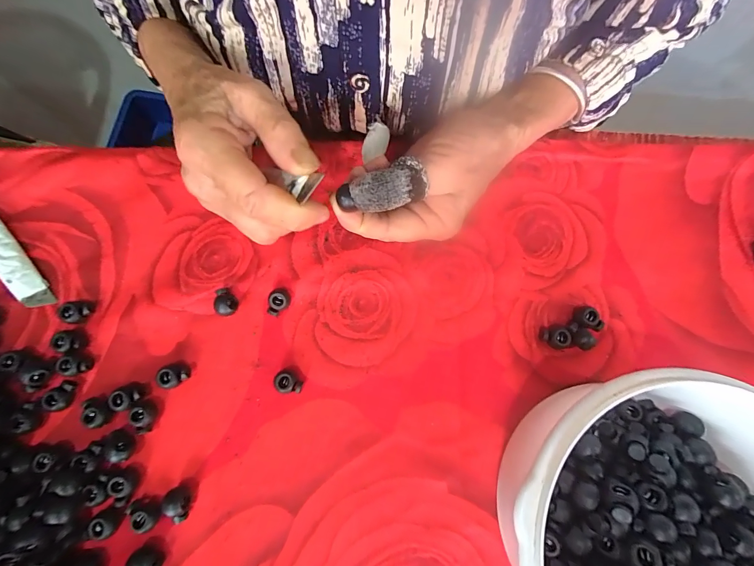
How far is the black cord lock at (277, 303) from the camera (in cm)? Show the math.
Edges: (278, 288), (278, 315)
Physical size ≈ 2.0 cm
Size in the image = 315 - 288 = 27 px
Focal length ≈ 330 px
Distance from the camera = focal length × physical size / size in the image = 330 × 2.0 / 27 = 24.4 cm
